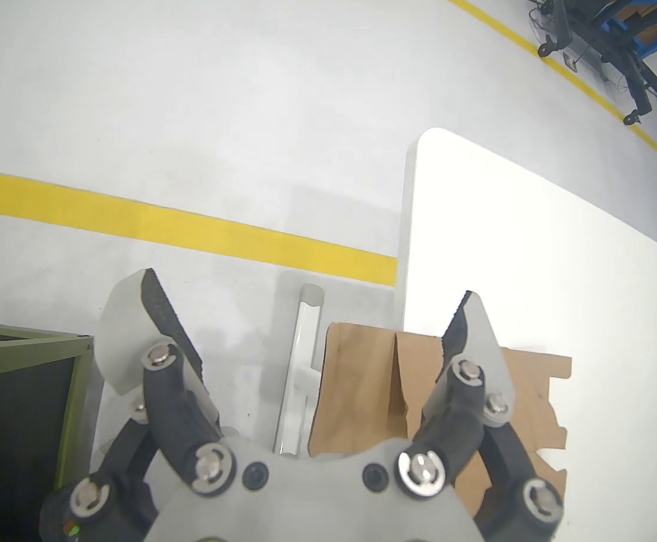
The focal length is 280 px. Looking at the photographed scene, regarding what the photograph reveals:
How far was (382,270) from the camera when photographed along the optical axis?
0.930 metres

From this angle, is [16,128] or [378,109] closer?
[16,128]

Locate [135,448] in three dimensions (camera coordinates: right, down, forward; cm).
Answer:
(-5.4, 5.0, 7.2)

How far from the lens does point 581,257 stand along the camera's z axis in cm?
30.1

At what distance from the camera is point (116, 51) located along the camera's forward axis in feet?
2.423

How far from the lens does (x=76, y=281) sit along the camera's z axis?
0.615 meters

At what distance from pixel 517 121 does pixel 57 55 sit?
179.3 centimetres

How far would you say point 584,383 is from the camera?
27.1 cm

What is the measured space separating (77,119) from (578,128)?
2330mm

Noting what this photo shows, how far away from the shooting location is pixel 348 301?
0.865 meters

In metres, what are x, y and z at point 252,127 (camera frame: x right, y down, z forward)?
(-0.232, -0.437, 0.850)

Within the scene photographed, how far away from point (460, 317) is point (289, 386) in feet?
2.321

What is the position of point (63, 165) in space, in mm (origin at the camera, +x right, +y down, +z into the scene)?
(-662, -267, 647)

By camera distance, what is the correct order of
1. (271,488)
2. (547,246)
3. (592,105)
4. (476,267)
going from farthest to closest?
(592,105), (547,246), (476,267), (271,488)

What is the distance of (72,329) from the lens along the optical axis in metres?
0.593

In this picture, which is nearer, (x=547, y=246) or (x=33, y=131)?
(x=547, y=246)

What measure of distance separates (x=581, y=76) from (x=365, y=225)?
2.068m

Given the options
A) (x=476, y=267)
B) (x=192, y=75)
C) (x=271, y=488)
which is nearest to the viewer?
(x=271, y=488)

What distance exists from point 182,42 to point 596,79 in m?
2.603

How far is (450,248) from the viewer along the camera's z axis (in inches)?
8.81

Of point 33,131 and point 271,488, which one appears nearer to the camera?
point 271,488

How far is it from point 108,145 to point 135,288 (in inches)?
33.57

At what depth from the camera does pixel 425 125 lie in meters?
1.119
